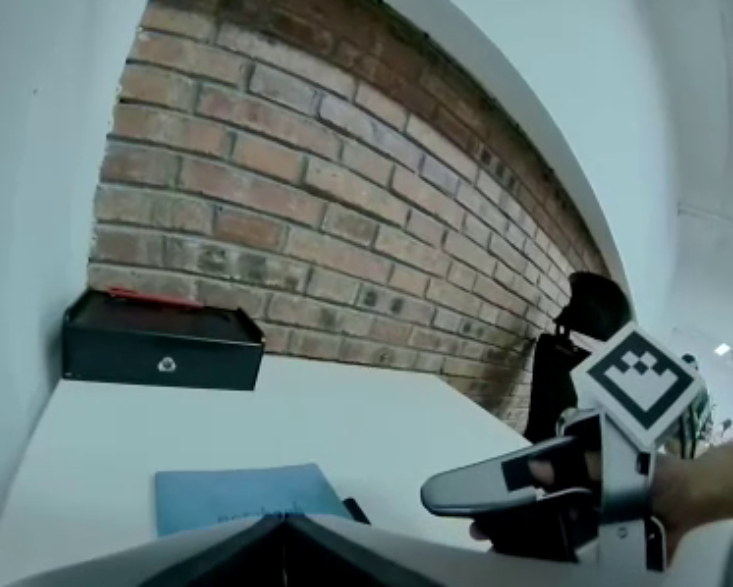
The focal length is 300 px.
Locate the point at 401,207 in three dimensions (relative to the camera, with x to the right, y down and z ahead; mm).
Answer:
(73, -174, 630)

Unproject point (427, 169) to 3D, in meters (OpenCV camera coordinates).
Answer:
(0.132, -0.259, 0.649)

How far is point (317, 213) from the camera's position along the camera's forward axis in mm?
522

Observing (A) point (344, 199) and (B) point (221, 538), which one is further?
(A) point (344, 199)

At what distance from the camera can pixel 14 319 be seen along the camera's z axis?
0.143 meters

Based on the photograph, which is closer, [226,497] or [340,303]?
[226,497]

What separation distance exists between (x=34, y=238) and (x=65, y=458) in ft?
0.679

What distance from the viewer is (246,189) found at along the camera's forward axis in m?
0.440

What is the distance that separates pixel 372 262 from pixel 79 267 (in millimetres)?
504

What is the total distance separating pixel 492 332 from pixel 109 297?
99.5 centimetres

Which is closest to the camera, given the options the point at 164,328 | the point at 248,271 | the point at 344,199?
the point at 164,328

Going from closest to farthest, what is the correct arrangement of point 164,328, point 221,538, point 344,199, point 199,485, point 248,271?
point 221,538 < point 199,485 < point 164,328 < point 248,271 < point 344,199

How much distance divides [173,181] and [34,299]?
0.256 m

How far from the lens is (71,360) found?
0.698 feet

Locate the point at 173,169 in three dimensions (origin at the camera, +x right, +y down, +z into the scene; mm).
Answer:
(-259, -194, 369)

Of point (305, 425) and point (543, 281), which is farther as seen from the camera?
point (543, 281)

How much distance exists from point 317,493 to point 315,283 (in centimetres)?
38.8

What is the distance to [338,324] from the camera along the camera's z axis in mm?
600

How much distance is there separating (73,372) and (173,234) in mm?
244

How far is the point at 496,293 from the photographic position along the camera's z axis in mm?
915

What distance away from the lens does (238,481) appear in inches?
7.41

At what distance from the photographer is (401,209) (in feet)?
2.067

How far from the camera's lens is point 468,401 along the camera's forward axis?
70.4 cm
